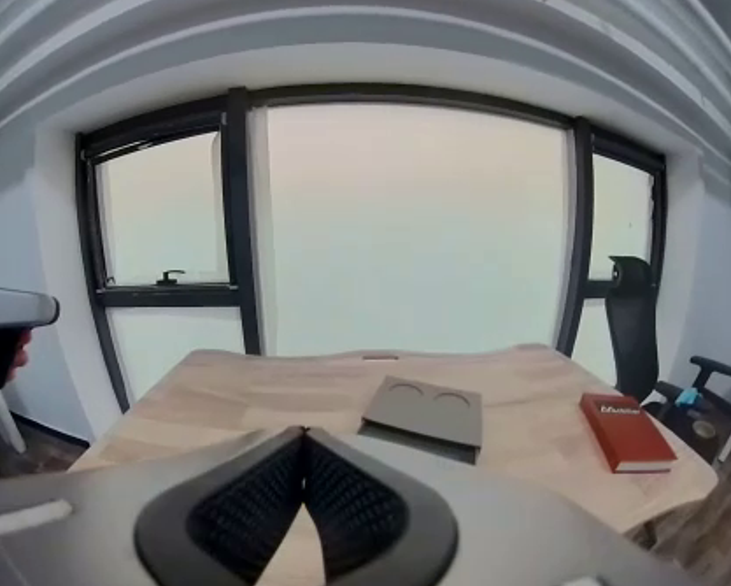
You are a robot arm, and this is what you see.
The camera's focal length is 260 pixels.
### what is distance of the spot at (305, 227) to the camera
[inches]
44.6 inches

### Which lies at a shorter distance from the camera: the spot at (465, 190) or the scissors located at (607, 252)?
scissors not found

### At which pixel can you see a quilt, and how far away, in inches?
no quilt visible

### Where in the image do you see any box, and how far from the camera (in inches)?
(425, 413), 21.5 inches

